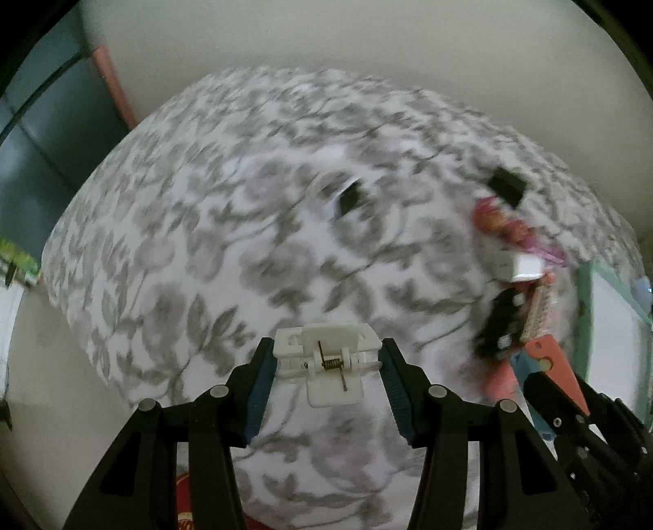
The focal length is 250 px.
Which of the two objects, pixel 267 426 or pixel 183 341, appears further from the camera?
pixel 183 341

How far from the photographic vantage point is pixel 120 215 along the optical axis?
283 mm

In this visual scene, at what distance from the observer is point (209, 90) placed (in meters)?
0.429

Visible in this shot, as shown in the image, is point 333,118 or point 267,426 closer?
point 267,426

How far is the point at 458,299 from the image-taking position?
21.3cm

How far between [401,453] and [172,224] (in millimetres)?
343

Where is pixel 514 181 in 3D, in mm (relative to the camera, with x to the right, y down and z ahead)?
(244, -127, 236)

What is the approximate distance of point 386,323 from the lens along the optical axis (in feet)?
0.686

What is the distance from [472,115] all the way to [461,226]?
0.986 feet

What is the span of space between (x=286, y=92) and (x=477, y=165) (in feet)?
1.194

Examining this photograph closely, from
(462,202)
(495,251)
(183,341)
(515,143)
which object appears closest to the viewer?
(183,341)

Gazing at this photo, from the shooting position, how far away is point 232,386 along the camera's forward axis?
0.081 meters

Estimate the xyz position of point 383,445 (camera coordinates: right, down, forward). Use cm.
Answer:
(4.8, 13.5, 16.8)

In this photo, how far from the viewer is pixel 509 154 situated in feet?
0.968

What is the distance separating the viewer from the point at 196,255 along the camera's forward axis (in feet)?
0.799

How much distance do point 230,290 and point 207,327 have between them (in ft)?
0.135

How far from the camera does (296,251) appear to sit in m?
0.239
